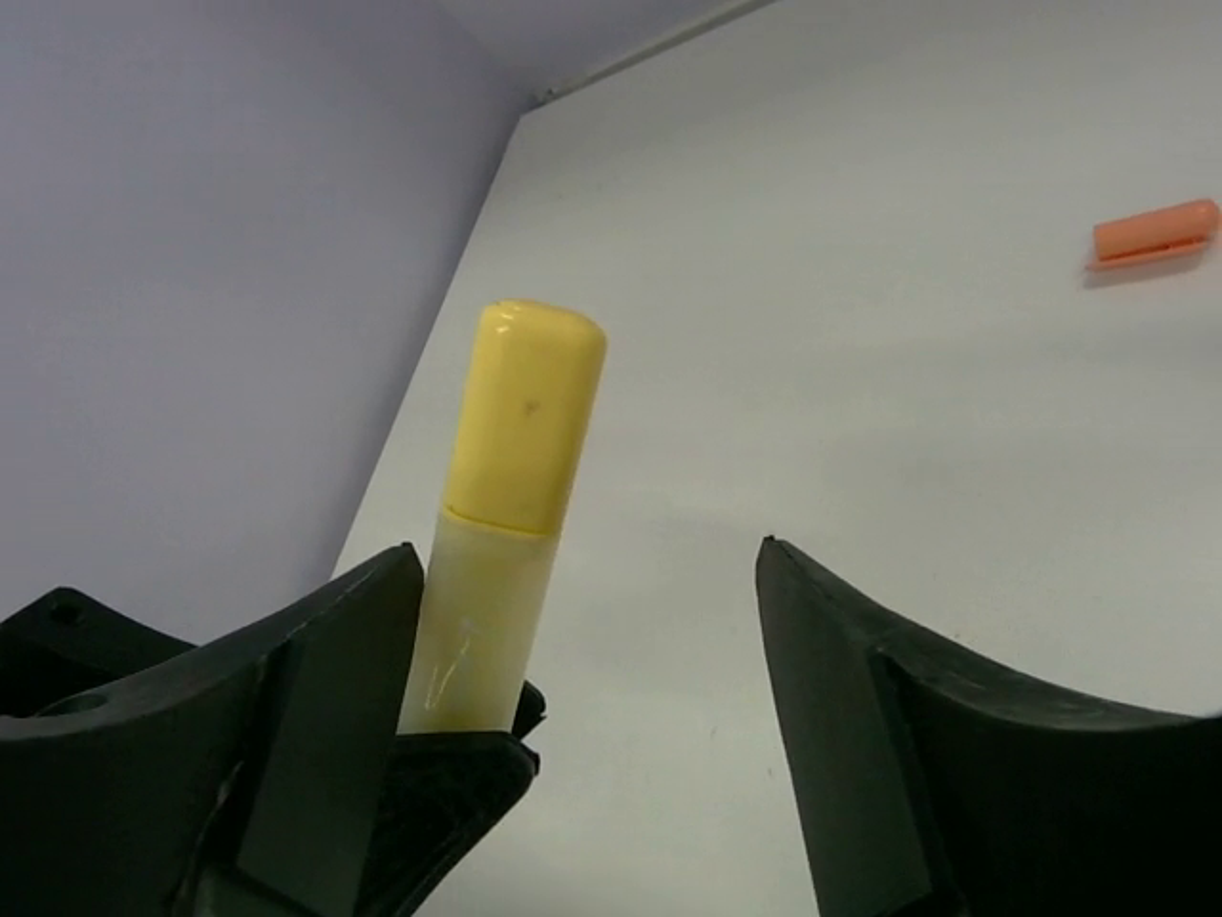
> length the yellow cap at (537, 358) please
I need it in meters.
Estimated 0.041m.
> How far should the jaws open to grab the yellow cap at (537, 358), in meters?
Close to 0.023m.
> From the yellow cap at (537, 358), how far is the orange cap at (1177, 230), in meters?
About 0.284m, straight-line.
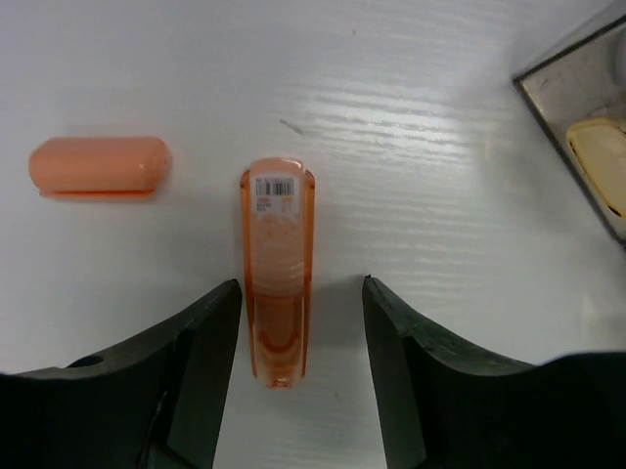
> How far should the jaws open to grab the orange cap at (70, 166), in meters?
Close to 0.021m.
